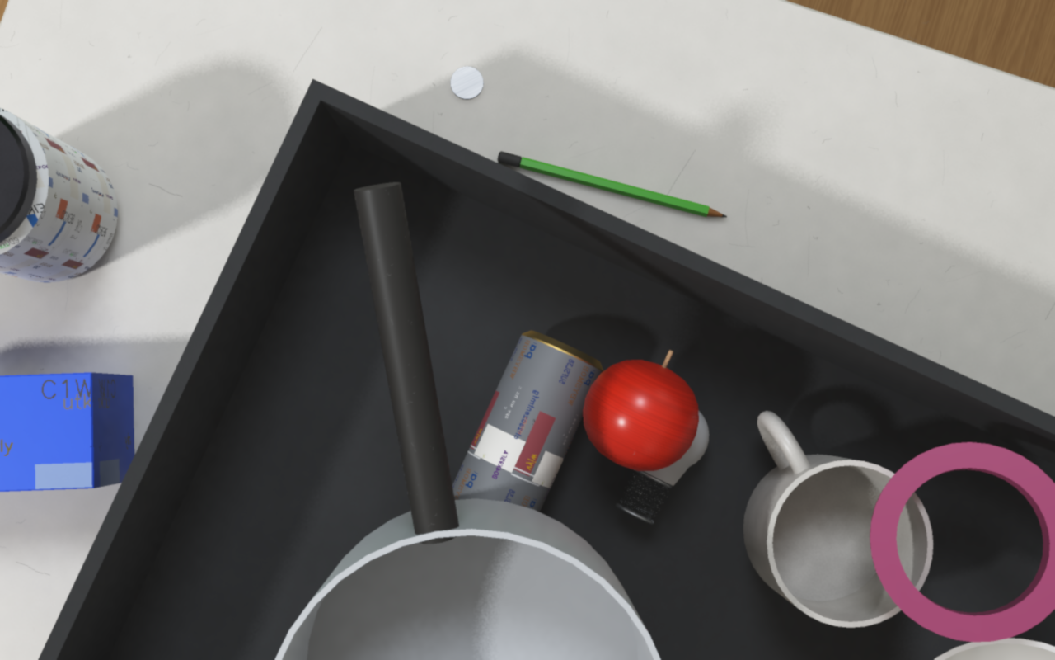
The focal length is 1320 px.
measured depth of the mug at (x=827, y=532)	80 cm
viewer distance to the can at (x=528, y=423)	75 cm
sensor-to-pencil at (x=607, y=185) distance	81 cm
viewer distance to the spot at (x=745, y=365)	81 cm
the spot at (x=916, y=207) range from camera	81 cm
